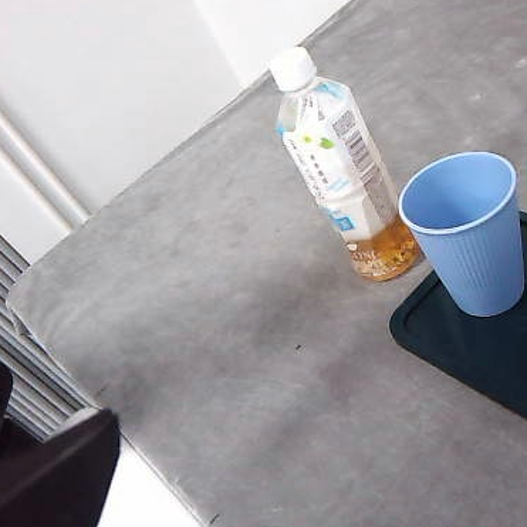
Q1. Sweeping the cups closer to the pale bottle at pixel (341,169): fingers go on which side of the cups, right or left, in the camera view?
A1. Right.

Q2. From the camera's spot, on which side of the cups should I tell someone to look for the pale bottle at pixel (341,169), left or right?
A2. Left.

